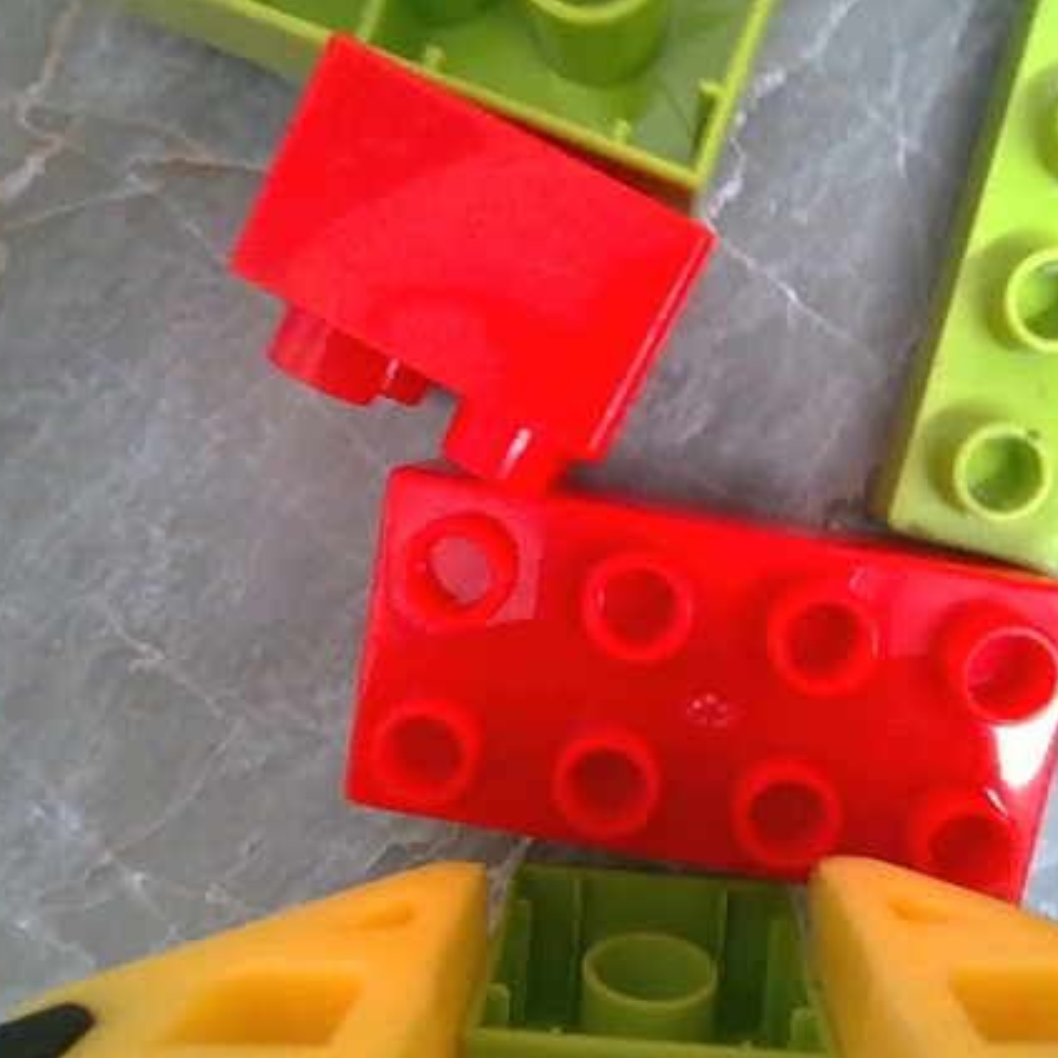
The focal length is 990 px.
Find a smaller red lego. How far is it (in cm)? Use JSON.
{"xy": [472, 251], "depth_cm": 7.2}
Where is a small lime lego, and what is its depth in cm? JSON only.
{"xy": [648, 1029], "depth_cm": 8.4}
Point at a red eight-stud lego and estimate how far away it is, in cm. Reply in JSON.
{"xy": [698, 703], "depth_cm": 8.9}
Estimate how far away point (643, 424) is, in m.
0.10
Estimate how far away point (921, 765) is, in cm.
8.9
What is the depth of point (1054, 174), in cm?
9.0
